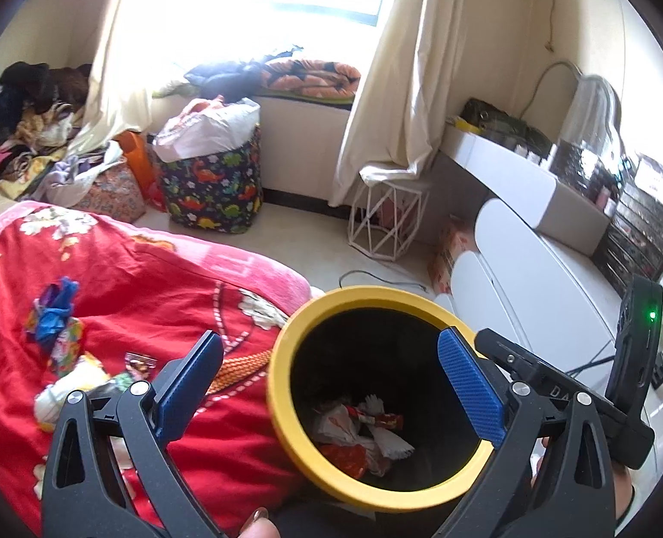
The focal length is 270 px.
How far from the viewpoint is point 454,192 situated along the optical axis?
4.294 feet

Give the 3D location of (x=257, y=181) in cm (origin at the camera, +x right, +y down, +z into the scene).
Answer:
(-36.8, -43.5, 123.1)

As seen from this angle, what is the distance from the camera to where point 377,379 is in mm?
406

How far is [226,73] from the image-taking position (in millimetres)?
1047

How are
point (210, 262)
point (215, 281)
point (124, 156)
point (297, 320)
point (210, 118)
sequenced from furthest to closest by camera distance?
1. point (124, 156)
2. point (210, 118)
3. point (210, 262)
4. point (215, 281)
5. point (297, 320)

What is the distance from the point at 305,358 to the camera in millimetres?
281

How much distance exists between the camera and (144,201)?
1242mm

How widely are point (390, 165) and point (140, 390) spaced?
1265mm

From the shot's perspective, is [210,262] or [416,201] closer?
[210,262]

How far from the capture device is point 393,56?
2.858ft

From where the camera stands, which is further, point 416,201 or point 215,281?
point 416,201

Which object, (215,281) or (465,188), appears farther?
(465,188)

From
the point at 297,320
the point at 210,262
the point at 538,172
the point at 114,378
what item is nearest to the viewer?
the point at 114,378

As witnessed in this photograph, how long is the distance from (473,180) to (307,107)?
97.8cm

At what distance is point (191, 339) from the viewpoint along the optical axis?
0.802 feet

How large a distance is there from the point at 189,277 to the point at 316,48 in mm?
1516

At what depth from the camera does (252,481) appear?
162mm

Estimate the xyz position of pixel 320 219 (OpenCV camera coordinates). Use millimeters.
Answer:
(-62, -283, 1500)

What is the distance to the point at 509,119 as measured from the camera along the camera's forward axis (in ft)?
2.951

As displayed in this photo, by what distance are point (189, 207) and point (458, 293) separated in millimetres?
1169

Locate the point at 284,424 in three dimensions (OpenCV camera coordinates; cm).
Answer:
(-3.5, 12.0, 17.7)

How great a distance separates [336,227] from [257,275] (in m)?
1.153

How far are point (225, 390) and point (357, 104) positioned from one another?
1183mm
